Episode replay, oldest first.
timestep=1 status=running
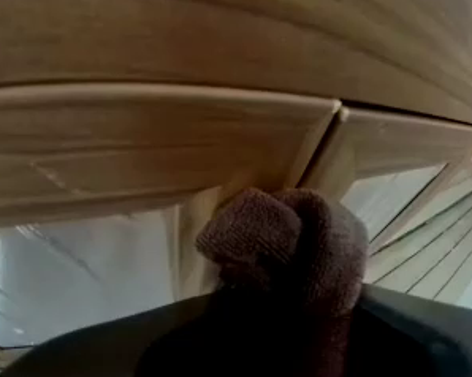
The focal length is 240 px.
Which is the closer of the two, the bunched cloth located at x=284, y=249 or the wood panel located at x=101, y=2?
the wood panel

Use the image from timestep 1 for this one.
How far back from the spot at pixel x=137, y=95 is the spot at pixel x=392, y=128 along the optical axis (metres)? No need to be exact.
0.04 meters

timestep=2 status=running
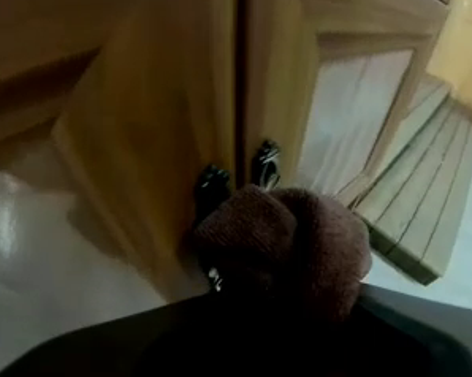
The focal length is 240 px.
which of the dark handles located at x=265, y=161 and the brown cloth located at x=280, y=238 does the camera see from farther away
the dark handles

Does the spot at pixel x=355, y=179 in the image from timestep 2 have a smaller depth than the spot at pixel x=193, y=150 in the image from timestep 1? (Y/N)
N

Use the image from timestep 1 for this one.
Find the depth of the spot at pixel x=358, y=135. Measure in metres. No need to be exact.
0.09 meters

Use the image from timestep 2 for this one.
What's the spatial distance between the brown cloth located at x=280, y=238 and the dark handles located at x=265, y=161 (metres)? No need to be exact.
0.04 meters

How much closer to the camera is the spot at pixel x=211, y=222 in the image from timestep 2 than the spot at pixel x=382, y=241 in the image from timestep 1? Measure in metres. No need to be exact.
0.23 meters

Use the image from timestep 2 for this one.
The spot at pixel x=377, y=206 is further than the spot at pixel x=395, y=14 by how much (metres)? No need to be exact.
0.57 meters

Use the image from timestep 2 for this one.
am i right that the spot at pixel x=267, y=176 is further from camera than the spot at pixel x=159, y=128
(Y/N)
Y

